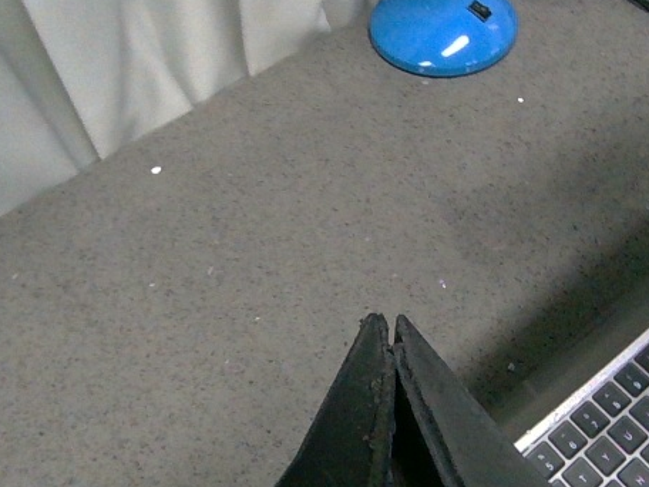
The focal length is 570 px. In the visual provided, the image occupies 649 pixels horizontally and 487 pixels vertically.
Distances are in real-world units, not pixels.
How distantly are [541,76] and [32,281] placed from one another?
46.2cm

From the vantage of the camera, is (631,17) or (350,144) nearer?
(350,144)

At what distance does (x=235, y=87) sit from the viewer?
1.758ft

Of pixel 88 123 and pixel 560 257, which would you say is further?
pixel 88 123

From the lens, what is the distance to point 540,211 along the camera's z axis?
0.43m

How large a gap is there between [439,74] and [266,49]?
16.1 cm

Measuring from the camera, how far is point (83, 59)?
420mm

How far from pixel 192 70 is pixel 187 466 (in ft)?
1.09

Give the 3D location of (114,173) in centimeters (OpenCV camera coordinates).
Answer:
(-18.3, -6.2, 49.2)

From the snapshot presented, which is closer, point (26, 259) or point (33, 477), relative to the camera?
point (33, 477)

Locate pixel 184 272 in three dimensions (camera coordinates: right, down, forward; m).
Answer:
(-0.106, 0.022, 0.430)

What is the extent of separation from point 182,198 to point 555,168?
302 mm

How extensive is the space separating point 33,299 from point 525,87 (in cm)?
44.3

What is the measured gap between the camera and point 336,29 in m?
0.57

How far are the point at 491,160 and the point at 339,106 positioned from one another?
14.4cm

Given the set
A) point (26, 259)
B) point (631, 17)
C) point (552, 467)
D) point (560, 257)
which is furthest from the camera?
point (631, 17)

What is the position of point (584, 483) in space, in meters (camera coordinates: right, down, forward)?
(0.143, 0.132, 0.314)

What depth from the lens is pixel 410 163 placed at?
46.4 cm

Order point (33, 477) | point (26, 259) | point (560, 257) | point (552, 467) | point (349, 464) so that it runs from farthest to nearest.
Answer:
1. point (26, 259)
2. point (560, 257)
3. point (33, 477)
4. point (552, 467)
5. point (349, 464)

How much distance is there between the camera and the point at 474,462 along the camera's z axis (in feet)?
0.22

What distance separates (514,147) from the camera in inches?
18.17

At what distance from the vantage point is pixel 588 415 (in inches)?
13.12

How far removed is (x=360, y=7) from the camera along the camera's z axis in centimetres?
57.0
